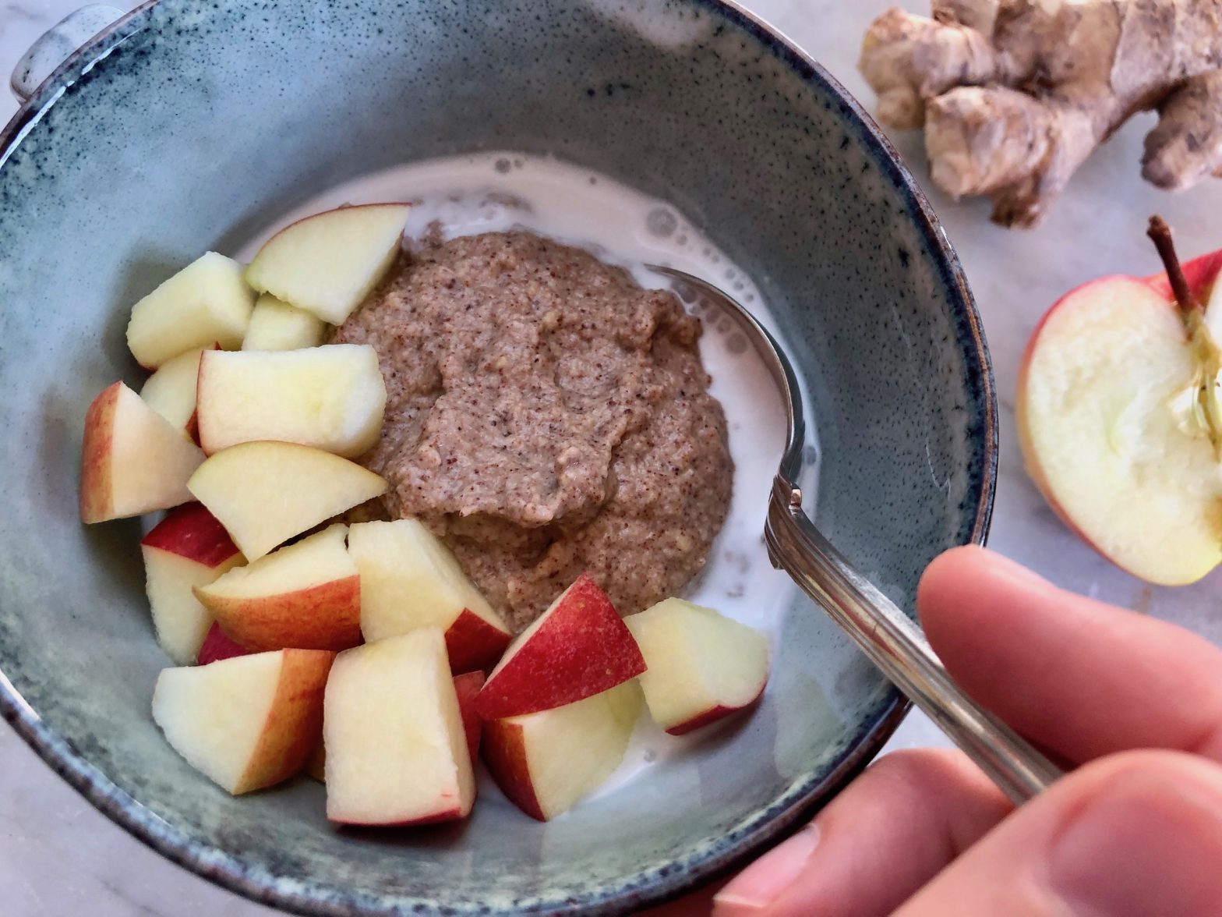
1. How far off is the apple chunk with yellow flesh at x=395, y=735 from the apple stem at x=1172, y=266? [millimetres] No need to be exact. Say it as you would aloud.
One hundred ninety-two millimetres.
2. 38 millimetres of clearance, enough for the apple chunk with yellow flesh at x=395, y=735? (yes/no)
Yes.
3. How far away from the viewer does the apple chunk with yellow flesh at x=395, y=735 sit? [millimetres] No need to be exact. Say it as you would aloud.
Two hundred forty-five millimetres.
